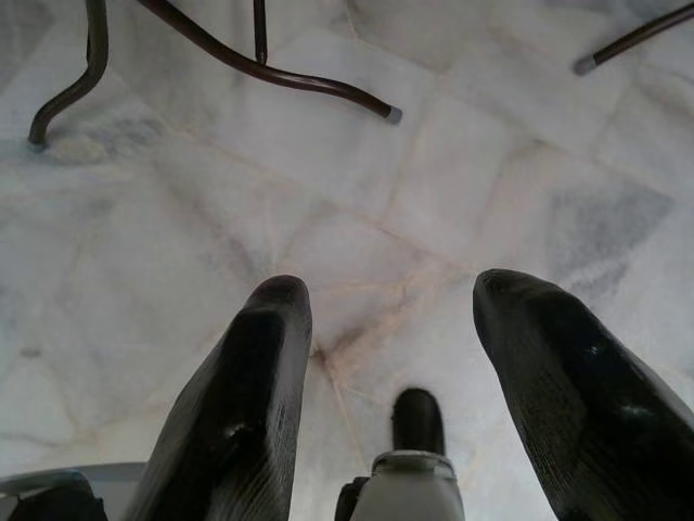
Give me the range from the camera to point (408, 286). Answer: Somewhere near 674 mm.
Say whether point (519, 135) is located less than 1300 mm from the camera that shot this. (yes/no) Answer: Yes.
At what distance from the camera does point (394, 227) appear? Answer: Somewhere near 696 mm.
